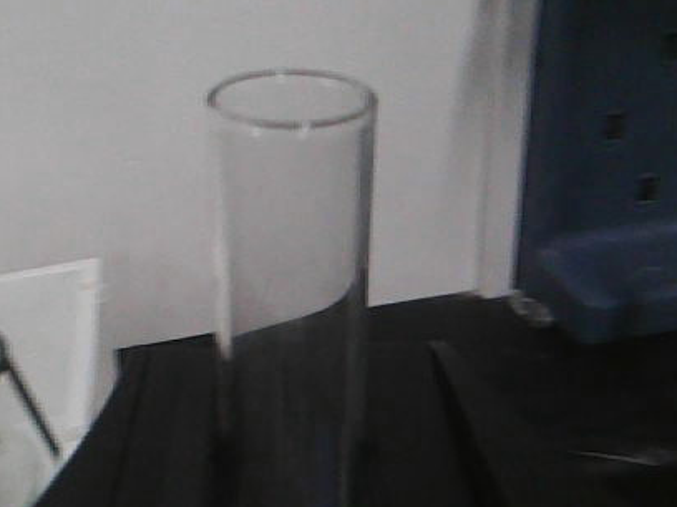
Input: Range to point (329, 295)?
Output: around 9.6 cm
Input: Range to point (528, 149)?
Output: around 62.5 cm
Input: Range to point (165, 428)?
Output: around 9.1 cm
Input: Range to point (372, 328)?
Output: around 66.1 cm
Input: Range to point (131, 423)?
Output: around 9.2 cm
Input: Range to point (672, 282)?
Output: around 60.8 cm
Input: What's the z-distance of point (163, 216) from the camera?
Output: around 60.1 cm
